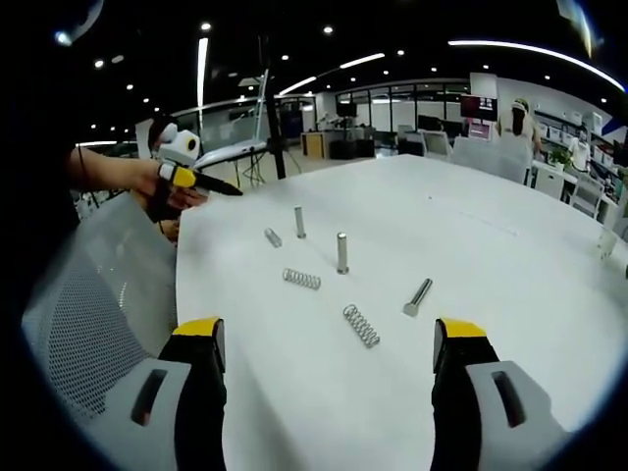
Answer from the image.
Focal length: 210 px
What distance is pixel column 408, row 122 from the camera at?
4794 millimetres
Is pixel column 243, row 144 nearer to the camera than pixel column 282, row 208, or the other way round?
pixel column 282, row 208
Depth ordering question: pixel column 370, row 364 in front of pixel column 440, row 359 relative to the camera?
no
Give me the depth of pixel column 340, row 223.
409 millimetres
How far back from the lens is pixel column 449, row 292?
218 millimetres
